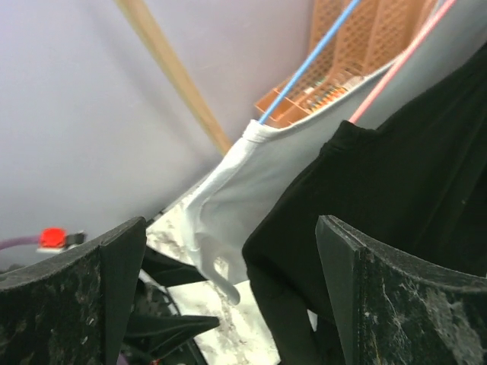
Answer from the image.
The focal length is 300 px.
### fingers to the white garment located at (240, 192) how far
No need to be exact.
The gap is 121 mm.

